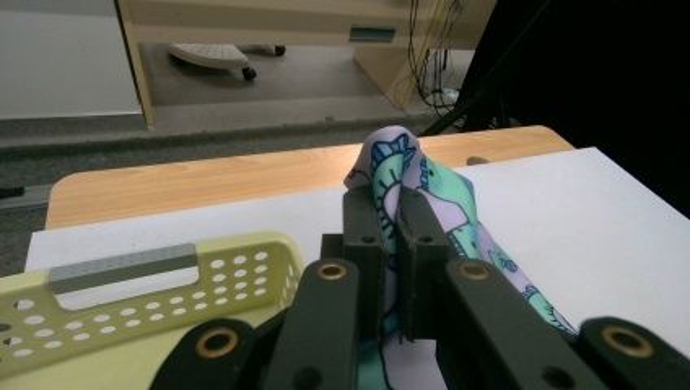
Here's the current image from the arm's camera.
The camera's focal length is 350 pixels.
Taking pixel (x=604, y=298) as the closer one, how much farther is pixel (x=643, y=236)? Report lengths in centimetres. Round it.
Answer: 9 centimetres
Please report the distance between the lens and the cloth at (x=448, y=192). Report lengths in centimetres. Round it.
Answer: 14 centimetres
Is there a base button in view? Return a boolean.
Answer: False
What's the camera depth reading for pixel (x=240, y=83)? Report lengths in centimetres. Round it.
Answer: 168 centimetres
